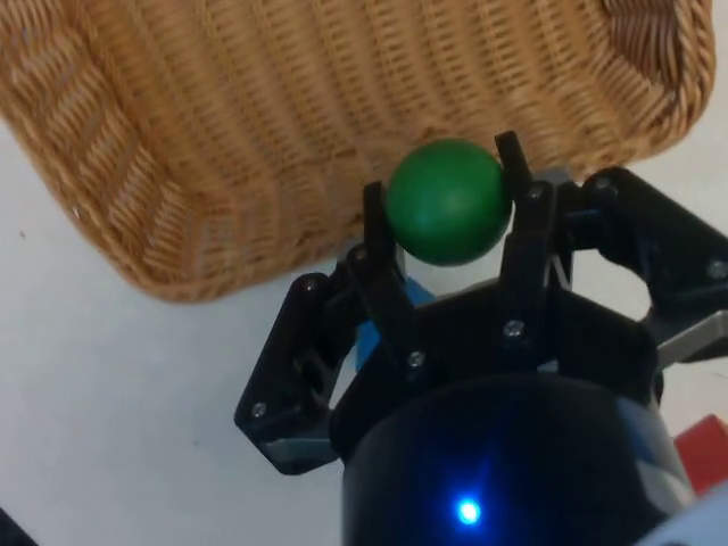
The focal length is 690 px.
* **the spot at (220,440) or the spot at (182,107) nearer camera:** spot at (182,107)
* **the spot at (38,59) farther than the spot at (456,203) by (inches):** 5
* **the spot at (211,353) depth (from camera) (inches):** 18
